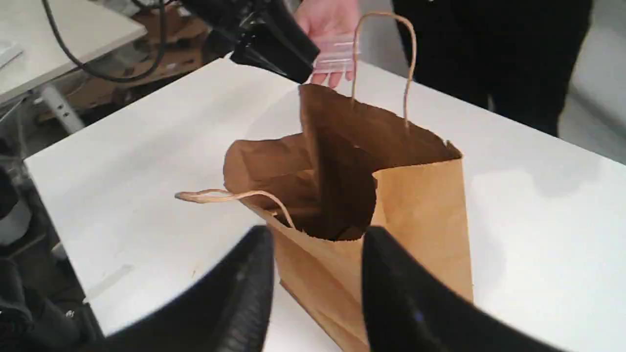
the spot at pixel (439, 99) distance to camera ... 0.851 meters.
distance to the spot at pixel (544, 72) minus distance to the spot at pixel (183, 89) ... -0.269 meters.
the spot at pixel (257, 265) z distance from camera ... 0.093 meters.
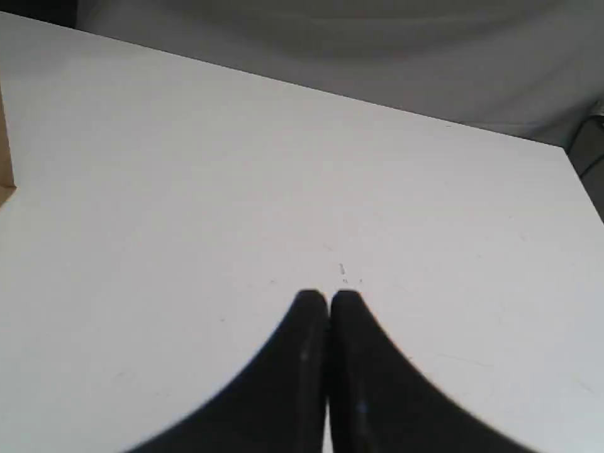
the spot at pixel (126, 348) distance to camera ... 0.337 meters.
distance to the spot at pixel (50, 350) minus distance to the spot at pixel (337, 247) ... -0.122 meters.
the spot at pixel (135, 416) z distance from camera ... 0.304 meters.
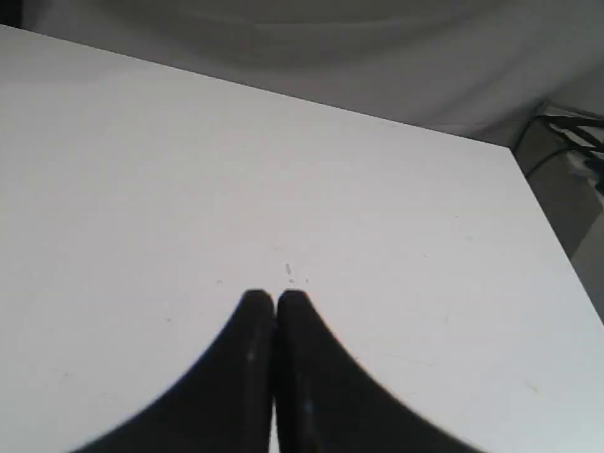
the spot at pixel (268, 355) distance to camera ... 0.092 meters.
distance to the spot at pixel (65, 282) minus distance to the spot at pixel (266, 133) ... -0.235 meters.
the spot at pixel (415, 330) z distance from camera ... 0.411 meters.
